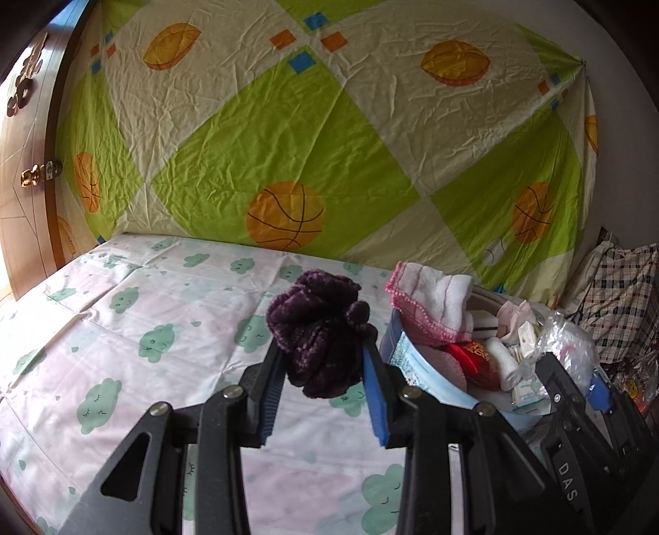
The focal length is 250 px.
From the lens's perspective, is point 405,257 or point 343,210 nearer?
point 343,210

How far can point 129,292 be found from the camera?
30.6cm

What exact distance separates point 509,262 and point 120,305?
0.767 meters

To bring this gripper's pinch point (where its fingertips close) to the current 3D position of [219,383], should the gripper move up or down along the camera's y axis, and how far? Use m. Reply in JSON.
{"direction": "down", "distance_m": 0.064}

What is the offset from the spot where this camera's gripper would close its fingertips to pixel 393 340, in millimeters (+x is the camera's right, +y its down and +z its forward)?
(72, 24, 111)

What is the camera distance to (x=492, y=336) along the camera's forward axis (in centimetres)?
28.5

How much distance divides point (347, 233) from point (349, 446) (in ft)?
1.251

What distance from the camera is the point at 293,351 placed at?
10.5cm

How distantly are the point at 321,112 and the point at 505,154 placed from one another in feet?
1.226

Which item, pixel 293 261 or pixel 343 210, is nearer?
pixel 343 210

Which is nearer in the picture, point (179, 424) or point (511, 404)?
point (179, 424)

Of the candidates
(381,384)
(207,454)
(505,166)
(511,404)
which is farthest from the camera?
(505,166)

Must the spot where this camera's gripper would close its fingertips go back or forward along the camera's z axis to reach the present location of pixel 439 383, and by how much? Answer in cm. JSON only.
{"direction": "forward", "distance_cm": 4.5}

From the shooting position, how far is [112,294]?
29.0 centimetres

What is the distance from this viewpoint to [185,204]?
44.4 centimetres

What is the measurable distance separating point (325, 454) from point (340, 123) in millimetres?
451

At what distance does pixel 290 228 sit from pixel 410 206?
0.232 m

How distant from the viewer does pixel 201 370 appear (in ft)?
0.737

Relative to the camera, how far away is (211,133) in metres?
0.373

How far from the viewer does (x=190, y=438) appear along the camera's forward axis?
0.204ft

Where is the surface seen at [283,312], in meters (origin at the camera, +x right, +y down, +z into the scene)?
(-0.017, 0.014, 0.111)

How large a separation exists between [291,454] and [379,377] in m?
0.140

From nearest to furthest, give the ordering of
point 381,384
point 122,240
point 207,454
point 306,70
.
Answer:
point 207,454 < point 381,384 < point 306,70 < point 122,240

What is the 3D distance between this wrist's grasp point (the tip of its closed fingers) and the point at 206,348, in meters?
0.181

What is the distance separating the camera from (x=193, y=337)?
0.864ft

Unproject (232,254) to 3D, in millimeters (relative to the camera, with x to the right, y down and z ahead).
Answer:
(-179, -54, 484)

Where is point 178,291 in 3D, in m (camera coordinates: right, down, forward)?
(-0.216, 0.016, 0.336)
